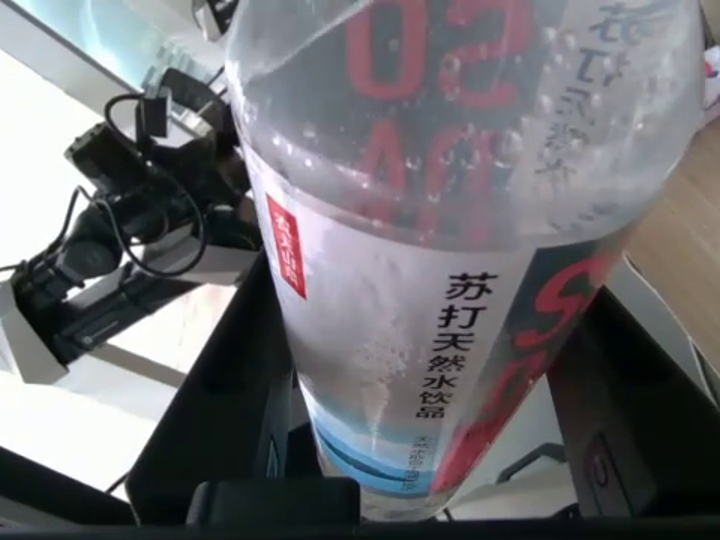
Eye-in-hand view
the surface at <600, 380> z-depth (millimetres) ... 85
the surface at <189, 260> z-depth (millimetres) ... 563
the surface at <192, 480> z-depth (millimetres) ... 71
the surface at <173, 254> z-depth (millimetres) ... 562
